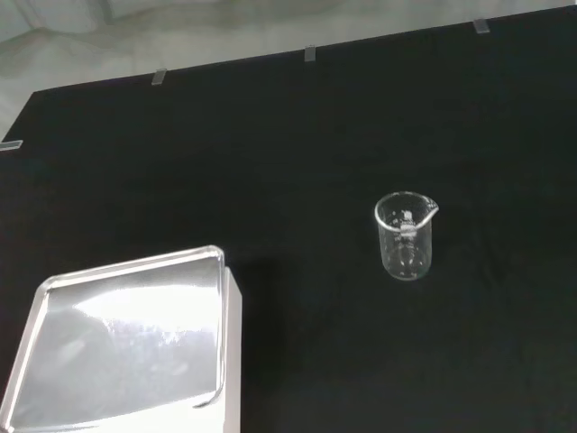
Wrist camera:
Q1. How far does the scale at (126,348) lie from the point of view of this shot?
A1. approx. 47.2 cm

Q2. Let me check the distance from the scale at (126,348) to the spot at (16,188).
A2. approx. 43.8 cm

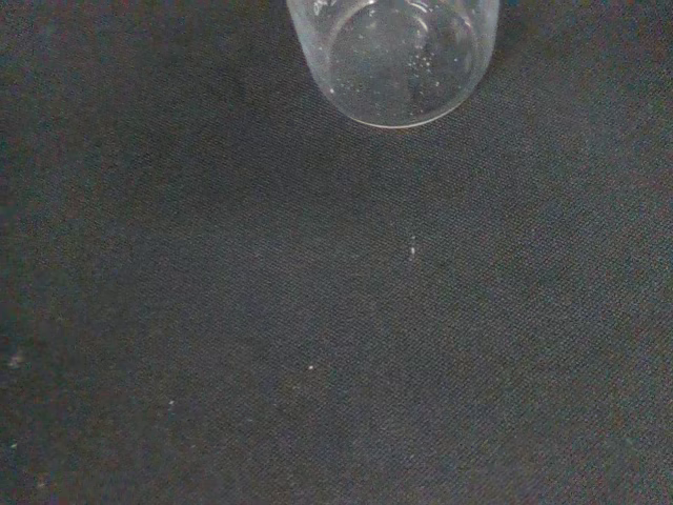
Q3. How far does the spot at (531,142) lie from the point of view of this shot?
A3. approx. 16.8 cm

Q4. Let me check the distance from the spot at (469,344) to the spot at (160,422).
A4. approx. 7.7 cm

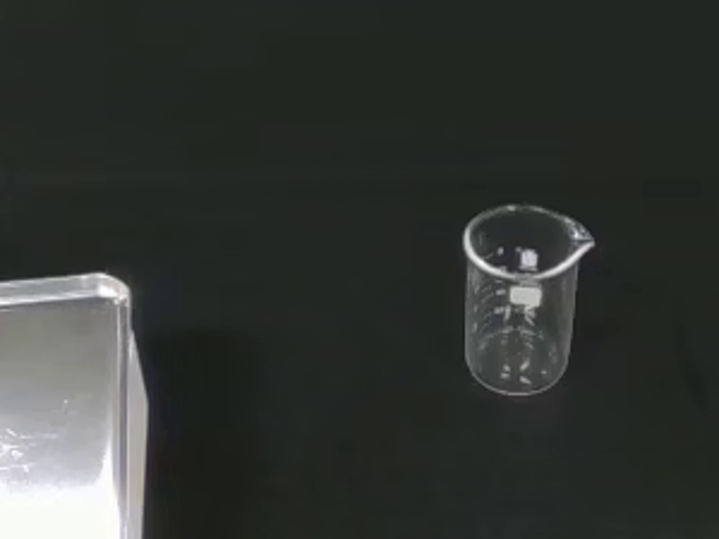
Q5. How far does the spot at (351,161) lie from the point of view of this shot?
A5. approx. 82.6 cm

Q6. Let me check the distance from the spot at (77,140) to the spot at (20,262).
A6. approx. 10.7 cm

